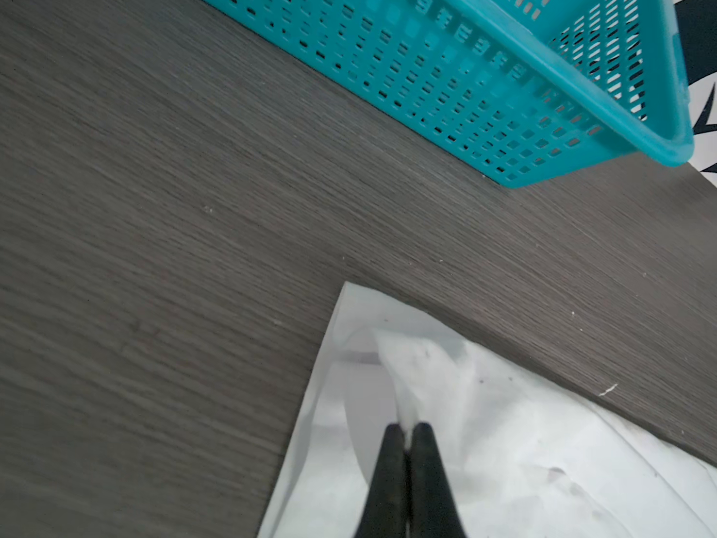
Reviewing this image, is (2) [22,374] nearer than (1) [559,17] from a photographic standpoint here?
Yes

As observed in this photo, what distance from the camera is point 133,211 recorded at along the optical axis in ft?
0.55

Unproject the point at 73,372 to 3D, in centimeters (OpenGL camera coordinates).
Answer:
(-10.9, -3.7, -14.4)

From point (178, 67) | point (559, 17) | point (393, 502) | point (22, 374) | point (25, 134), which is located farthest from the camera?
point (559, 17)

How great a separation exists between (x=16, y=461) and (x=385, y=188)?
194 mm

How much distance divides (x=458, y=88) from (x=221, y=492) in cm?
22.0

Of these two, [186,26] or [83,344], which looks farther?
[186,26]

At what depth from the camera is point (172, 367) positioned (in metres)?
0.15

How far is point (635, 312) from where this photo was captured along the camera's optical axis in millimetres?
252

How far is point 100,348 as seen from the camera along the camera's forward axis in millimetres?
149

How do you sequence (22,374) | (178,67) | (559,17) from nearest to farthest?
(22,374), (178,67), (559,17)

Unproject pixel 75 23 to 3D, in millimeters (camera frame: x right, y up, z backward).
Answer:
(-142, 117, -185)

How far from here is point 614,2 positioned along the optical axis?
24.3 centimetres

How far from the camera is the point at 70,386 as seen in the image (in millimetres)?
143

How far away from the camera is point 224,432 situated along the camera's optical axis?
0.15 m

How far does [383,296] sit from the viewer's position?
188 millimetres

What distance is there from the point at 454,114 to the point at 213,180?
0.15 meters

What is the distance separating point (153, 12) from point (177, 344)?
177 mm

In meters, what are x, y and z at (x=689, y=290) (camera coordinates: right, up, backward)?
(0.335, -0.021, -0.287)

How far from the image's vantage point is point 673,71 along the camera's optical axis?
0.570ft

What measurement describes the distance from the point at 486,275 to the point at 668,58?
0.17 m

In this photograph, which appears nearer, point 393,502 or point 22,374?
point 393,502
